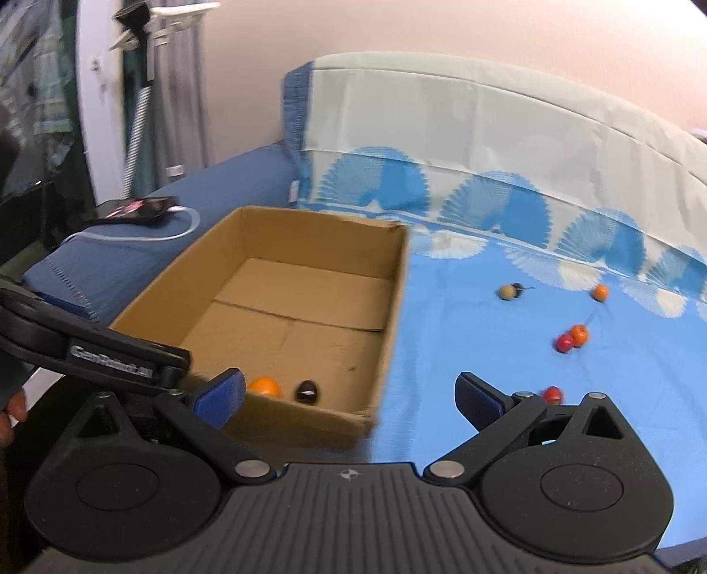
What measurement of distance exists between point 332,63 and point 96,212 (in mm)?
624

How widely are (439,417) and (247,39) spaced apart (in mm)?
1152

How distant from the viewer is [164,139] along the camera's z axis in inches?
30.86

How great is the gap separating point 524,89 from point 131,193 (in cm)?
109.2

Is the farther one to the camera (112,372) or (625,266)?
(625,266)

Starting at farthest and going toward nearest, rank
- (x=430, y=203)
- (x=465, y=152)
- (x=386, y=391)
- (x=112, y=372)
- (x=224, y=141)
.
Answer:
(x=224, y=141), (x=430, y=203), (x=465, y=152), (x=386, y=391), (x=112, y=372)

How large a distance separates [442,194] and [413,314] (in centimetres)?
34.1

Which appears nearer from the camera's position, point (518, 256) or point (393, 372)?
point (393, 372)

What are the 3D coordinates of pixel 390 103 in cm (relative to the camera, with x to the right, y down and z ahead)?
(9.2, -44.1, 66.7)

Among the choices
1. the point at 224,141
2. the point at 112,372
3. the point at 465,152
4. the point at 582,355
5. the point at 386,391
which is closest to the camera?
the point at 112,372

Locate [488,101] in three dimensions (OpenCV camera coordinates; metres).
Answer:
(0.308, -0.432, 0.599)

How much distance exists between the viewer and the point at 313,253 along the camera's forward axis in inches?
21.68

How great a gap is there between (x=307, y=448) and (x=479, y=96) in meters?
0.744

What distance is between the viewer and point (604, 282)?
0.596 metres

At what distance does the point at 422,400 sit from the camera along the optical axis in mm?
389

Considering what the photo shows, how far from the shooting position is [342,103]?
0.696m

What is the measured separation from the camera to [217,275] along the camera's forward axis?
0.488 m

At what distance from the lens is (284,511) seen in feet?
0.149

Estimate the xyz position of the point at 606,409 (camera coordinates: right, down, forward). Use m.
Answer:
(0.074, 0.033, 0.070)

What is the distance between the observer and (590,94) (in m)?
0.505

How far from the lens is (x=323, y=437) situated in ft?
0.819

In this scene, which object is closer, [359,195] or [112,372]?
[112,372]

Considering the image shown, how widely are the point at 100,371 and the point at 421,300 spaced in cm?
50.2
